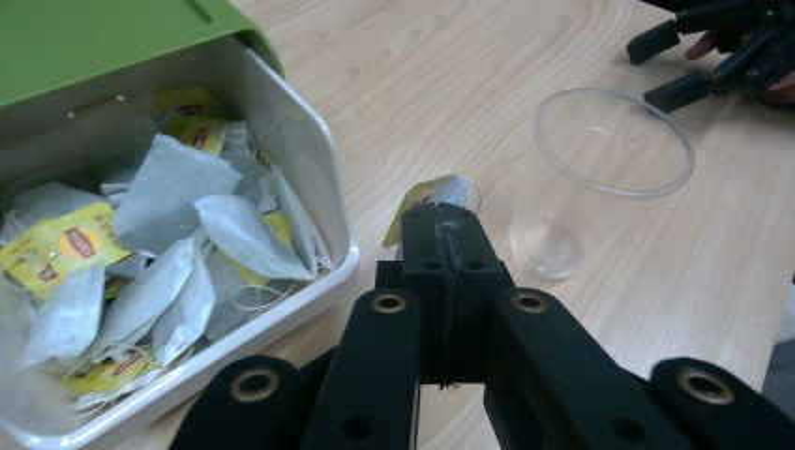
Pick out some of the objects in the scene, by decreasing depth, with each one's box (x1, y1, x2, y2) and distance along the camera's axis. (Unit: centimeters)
clear plastic cup: [508, 88, 694, 281]; 21.9 cm
white plastic box: [0, 36, 358, 448]; 19.8 cm
green lid: [0, 0, 281, 109]; 15.1 cm

